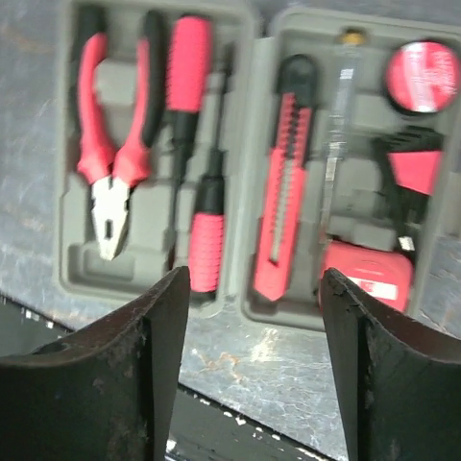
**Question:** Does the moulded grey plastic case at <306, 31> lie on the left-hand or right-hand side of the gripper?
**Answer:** Right

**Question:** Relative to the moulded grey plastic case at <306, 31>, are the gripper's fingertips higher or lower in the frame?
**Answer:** Lower

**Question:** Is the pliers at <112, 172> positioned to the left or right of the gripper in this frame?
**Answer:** Left

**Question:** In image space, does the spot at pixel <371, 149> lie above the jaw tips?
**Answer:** Yes

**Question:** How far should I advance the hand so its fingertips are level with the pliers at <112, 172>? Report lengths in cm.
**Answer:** 10.8 centimetres

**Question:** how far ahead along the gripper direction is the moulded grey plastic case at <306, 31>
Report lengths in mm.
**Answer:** 157 millimetres

